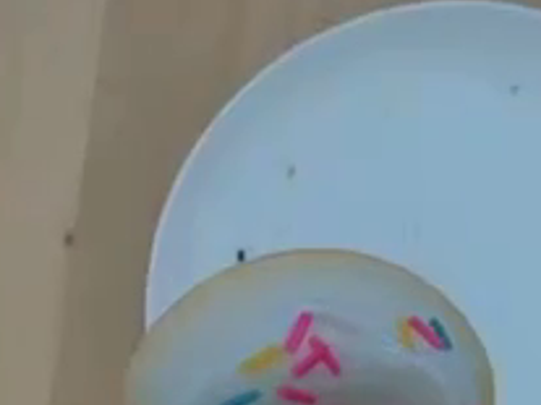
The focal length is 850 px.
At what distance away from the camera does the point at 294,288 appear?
0.289 feet

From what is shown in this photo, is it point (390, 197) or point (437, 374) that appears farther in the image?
point (390, 197)

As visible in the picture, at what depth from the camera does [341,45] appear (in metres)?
0.275

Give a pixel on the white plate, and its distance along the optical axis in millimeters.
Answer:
[526, 192], 293 millimeters

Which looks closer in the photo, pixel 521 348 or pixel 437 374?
pixel 437 374

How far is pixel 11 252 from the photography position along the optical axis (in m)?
0.290

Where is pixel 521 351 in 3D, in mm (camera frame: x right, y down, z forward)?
(85, 51, 291)

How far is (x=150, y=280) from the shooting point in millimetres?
269

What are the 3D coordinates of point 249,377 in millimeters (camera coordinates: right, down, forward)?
(-2, 18, 84)

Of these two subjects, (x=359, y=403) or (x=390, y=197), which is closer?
(x=359, y=403)

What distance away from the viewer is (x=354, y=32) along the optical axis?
27.4cm

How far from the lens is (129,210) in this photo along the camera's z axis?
0.957 ft

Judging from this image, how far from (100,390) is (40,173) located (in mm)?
78

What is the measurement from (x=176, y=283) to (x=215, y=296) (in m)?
0.185

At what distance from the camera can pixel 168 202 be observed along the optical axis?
268 mm

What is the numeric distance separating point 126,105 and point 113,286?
62 mm

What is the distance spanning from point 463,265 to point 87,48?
14.8 cm

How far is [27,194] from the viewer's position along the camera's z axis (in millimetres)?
290
